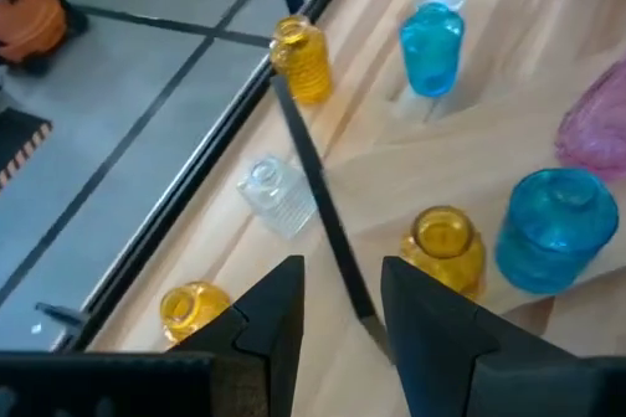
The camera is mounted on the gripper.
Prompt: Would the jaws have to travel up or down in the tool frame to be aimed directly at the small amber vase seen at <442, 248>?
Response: Down

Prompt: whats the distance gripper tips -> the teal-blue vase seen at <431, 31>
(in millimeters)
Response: Approx. 393 millimeters

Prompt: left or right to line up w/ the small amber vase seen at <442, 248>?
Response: Right

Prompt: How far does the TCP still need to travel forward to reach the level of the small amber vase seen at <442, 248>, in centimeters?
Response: Approx. 12.0 centimeters

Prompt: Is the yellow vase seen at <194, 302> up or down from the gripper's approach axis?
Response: Down

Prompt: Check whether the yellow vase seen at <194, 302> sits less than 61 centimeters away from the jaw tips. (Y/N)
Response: Y

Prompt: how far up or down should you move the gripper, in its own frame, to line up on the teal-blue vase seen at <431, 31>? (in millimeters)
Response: Up by 83 millimeters

